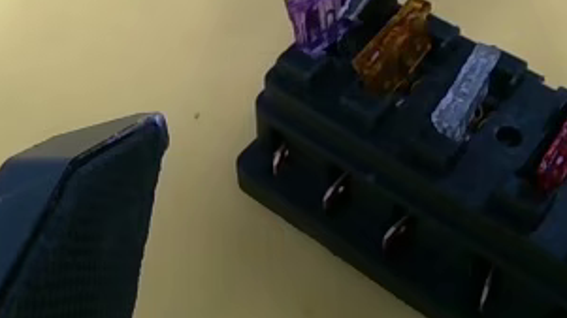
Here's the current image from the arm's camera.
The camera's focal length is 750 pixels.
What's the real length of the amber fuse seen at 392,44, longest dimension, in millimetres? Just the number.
19
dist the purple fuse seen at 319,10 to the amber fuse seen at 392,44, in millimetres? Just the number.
17
